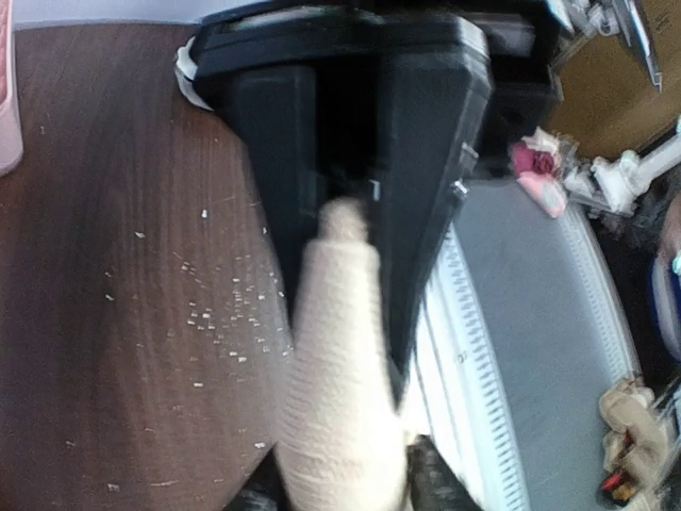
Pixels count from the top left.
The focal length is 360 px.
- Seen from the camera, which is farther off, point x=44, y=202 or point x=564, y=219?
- Point x=564, y=219.
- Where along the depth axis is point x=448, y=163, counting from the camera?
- 6.5 cm.
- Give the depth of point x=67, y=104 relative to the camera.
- 30.9 cm.
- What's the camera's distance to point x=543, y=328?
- 47.5 cm.
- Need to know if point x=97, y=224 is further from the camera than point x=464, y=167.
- Yes.
